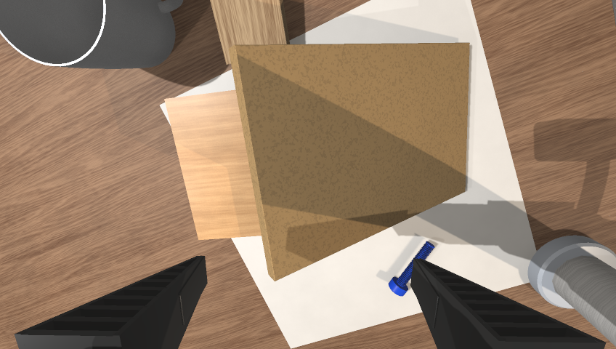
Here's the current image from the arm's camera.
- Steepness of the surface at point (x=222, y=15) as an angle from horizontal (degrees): 10 deg
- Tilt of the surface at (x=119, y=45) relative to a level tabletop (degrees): 87 deg
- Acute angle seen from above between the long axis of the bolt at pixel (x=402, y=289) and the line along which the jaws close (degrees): 62 deg
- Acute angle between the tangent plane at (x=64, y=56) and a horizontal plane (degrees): 87 deg
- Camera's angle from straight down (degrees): 16 deg
